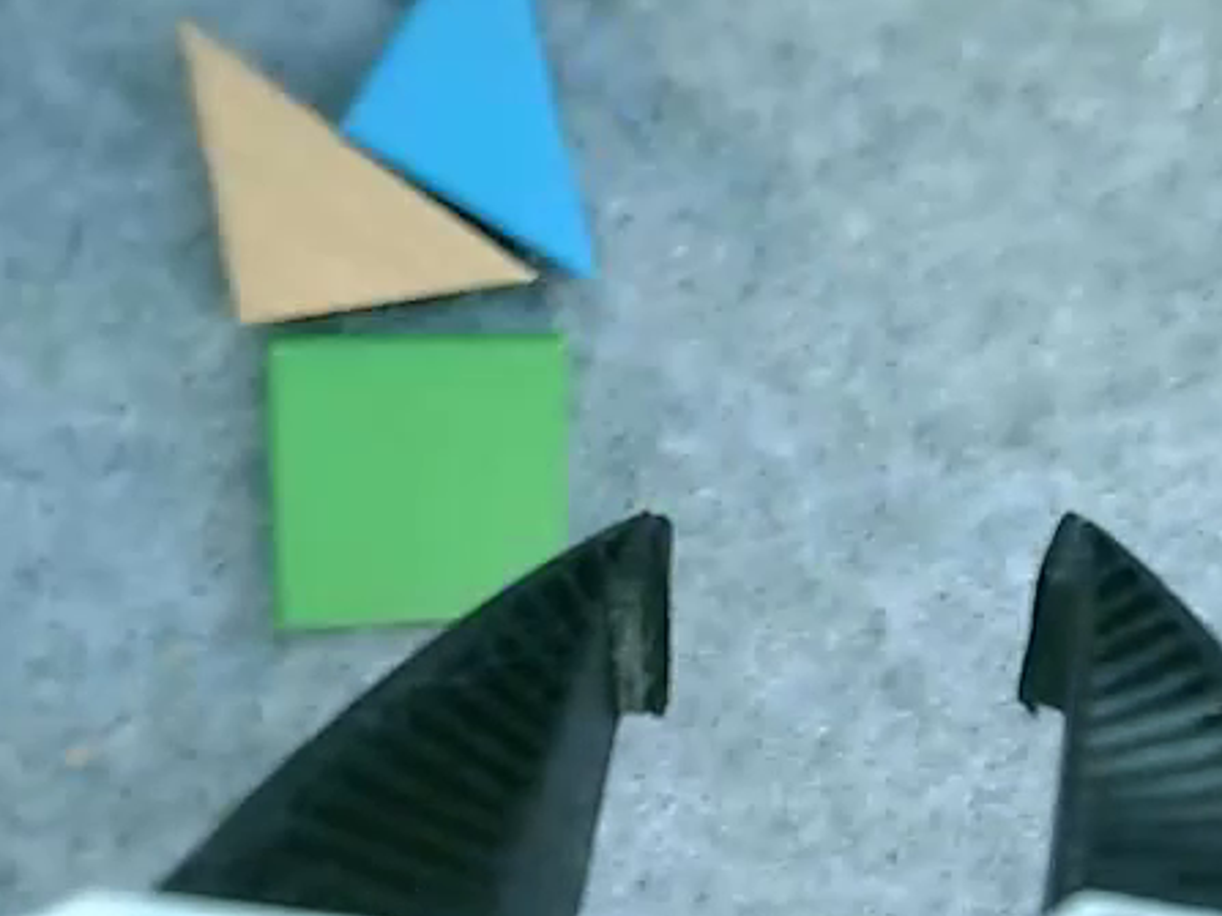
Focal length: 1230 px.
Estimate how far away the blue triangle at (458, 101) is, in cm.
13.9
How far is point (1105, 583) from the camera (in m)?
0.110
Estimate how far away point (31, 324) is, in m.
0.147
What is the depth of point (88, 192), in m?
0.146
